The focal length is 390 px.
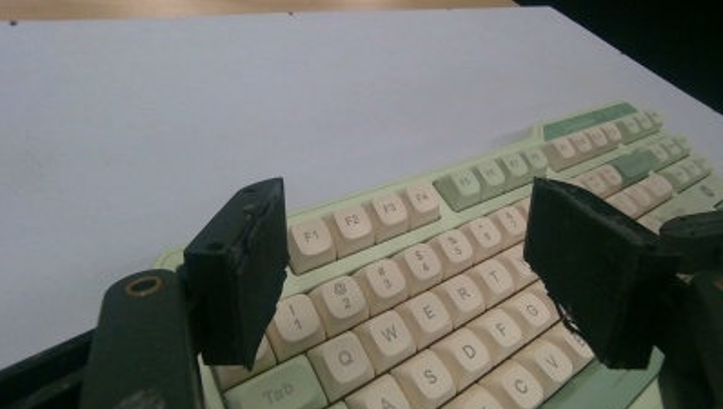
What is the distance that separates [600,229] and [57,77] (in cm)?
29.0

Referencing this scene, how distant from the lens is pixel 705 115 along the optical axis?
0.41 meters

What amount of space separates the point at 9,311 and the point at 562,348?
20.8 centimetres

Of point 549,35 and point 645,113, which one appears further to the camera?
point 549,35

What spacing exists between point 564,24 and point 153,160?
0.54m

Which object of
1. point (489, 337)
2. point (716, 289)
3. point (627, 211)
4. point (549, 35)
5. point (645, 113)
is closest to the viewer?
point (716, 289)

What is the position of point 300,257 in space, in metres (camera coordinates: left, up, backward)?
(0.023, -0.020, -0.147)

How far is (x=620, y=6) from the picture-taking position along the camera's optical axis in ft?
2.00

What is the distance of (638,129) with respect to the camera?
0.898 ft

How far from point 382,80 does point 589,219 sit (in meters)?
0.26

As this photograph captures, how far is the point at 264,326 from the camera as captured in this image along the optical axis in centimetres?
8.5

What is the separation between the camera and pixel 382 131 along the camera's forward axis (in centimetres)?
26.9

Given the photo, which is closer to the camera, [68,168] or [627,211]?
[68,168]

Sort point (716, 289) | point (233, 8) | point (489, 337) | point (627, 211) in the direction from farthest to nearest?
point (233, 8), point (627, 211), point (489, 337), point (716, 289)

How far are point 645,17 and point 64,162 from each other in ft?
2.43

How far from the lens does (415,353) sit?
0.14m

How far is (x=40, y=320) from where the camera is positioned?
145 mm

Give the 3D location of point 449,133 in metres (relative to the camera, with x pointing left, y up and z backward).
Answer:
(-0.064, 0.052, -0.286)

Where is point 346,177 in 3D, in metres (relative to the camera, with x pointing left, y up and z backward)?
(0.009, 0.016, -0.231)

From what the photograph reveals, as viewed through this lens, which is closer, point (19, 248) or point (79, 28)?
point (19, 248)

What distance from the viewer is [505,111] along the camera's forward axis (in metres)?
0.32

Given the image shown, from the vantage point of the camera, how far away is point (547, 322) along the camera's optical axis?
0.520 feet

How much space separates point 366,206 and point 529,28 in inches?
16.74
